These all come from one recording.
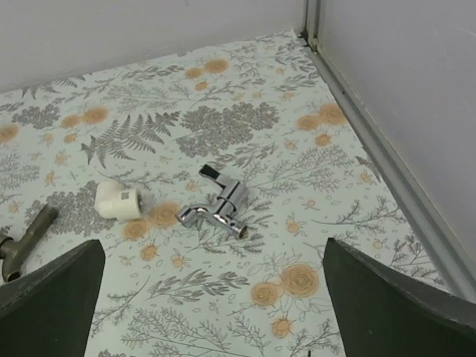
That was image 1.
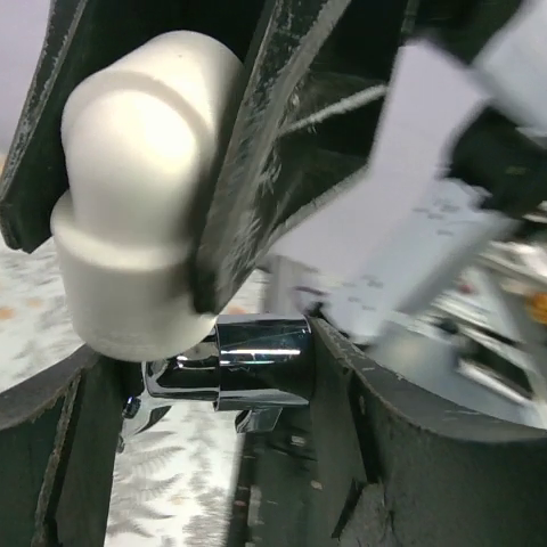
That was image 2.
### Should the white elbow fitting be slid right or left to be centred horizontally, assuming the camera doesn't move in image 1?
Right.

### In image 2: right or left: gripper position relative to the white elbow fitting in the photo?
Right.

